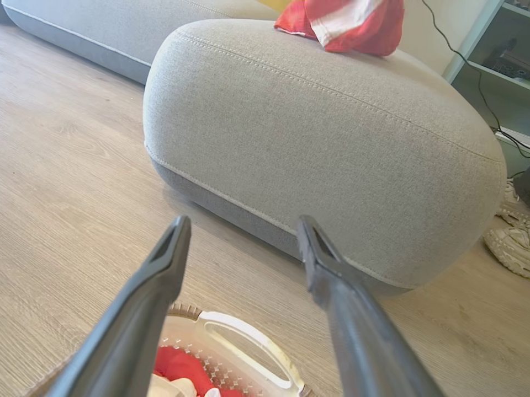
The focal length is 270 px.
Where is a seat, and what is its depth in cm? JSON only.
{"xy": [315, 138], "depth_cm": 35.8}
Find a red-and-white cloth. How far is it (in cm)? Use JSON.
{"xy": [348, 22], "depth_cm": 38.5}
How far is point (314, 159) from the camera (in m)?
0.369
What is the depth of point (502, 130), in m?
1.249
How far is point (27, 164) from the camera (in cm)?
55.5
